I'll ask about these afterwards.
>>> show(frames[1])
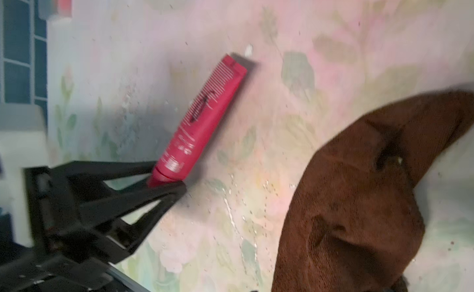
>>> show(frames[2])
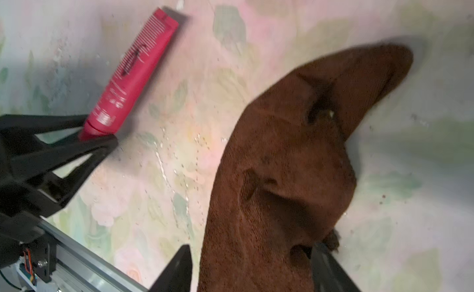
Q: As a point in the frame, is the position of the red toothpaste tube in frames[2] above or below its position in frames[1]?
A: above
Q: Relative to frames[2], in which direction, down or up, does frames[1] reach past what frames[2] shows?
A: up
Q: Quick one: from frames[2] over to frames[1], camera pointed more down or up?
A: up
